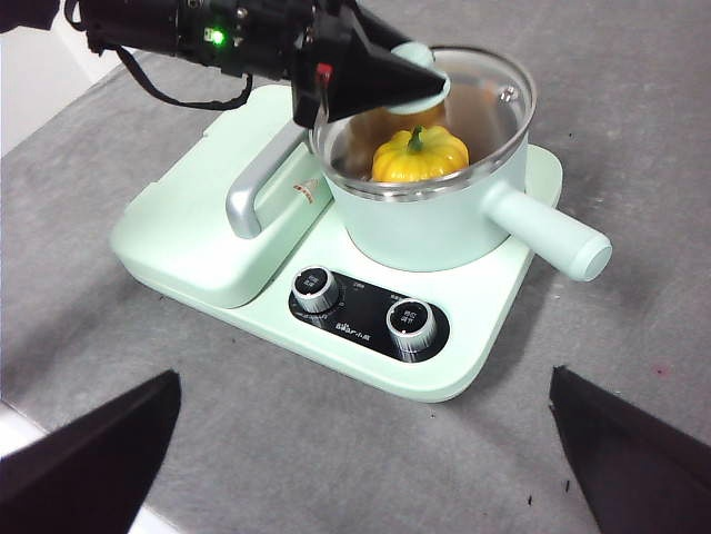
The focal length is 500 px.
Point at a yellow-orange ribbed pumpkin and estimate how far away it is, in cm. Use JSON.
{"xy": [419, 155], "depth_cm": 39.8}
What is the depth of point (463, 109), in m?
0.39
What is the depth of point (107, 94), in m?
0.84
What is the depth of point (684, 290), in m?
0.39
